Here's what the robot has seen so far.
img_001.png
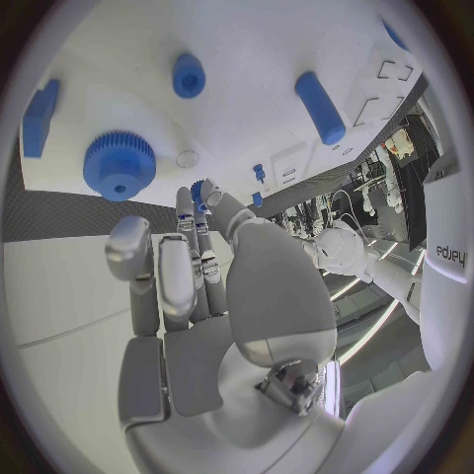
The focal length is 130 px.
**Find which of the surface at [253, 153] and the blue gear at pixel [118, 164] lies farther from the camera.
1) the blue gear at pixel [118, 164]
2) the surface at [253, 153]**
2

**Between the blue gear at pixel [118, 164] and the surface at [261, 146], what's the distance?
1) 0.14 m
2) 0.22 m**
1

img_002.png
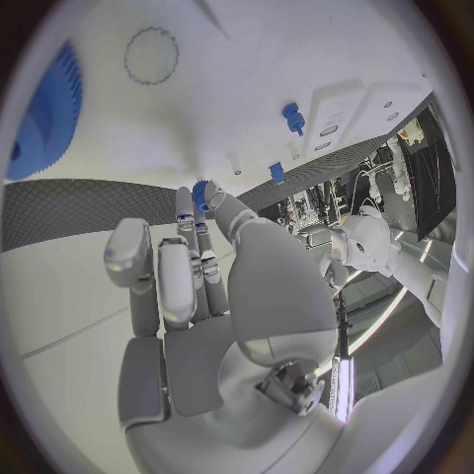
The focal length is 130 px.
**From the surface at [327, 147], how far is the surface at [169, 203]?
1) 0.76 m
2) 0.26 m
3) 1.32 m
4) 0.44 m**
2

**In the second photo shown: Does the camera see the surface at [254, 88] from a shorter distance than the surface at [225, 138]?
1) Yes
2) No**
1

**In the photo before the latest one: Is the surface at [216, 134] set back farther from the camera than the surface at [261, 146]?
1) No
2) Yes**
1

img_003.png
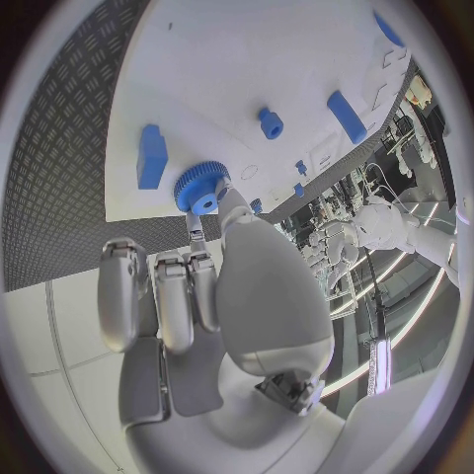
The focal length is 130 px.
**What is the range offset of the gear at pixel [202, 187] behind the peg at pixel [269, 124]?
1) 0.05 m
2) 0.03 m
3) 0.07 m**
1

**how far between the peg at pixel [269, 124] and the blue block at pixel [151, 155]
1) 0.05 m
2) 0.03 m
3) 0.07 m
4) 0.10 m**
3

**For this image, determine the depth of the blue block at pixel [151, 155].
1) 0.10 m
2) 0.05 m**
2

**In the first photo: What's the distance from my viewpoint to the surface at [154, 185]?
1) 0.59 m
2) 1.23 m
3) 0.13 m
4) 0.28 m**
3

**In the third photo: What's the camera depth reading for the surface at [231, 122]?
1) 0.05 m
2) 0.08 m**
2

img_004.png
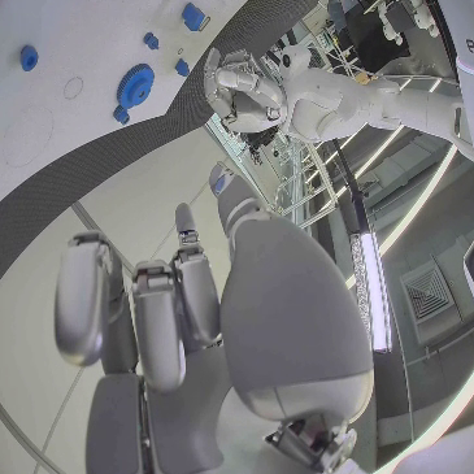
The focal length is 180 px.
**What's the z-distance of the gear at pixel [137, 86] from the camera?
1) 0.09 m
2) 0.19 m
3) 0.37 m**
2

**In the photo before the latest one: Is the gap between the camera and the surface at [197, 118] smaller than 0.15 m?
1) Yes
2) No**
1

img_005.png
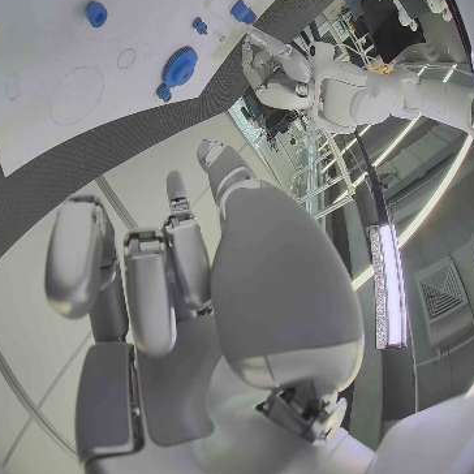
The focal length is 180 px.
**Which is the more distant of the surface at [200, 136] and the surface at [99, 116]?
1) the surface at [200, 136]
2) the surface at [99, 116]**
1

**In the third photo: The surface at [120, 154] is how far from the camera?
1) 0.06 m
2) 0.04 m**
1

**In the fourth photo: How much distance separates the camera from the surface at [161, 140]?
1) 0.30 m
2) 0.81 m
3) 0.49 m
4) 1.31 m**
3

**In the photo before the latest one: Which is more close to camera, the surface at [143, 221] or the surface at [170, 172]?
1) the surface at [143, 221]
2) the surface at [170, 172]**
1

